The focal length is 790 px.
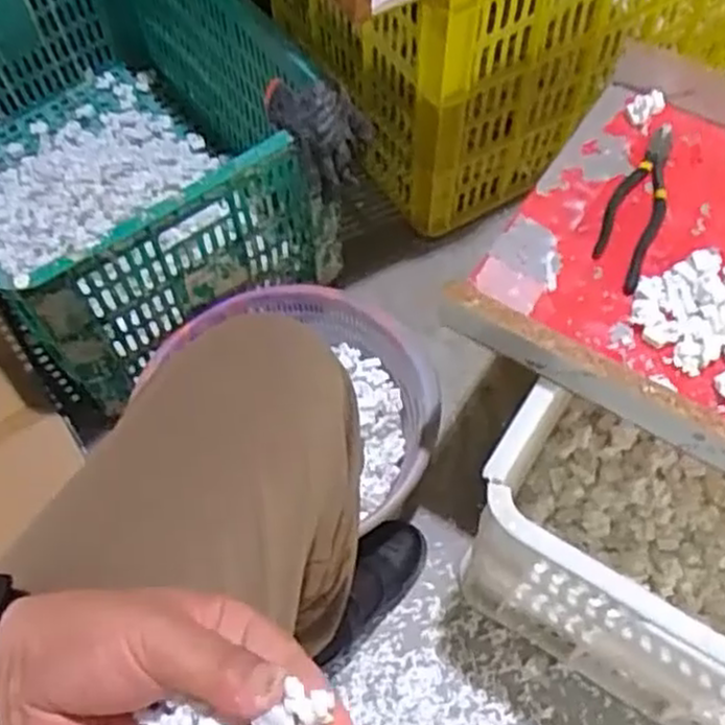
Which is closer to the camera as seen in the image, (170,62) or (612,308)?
(612,308)

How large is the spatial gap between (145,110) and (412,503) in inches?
29.15

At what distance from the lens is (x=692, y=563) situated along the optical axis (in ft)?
2.73

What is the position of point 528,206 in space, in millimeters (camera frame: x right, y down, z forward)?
(160, -151, 779)

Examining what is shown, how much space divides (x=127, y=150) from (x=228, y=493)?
2.689ft

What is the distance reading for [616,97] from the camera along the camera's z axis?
0.83 metres

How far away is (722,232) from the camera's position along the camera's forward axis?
2.460ft

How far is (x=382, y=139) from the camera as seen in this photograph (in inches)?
42.56

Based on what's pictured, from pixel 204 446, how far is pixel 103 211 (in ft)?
2.22

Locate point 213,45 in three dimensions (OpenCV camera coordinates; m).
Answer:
(-0.196, -0.415, 1.056)

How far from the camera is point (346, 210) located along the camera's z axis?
119.4cm

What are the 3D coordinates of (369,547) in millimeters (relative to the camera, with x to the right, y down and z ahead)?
(7, 208, 874)

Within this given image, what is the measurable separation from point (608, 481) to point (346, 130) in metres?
0.47

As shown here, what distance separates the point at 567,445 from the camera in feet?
2.90

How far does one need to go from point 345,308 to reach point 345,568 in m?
0.41

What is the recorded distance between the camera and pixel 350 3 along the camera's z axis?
0.76 metres

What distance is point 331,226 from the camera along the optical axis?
1.01m

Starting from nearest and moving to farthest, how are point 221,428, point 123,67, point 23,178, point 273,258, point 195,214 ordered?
point 221,428, point 195,214, point 273,258, point 23,178, point 123,67

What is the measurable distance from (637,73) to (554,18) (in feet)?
0.47

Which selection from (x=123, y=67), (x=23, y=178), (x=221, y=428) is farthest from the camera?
(x=123, y=67)

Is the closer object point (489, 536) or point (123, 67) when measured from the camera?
point (489, 536)

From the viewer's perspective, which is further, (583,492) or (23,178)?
(23,178)

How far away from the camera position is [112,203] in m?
1.08
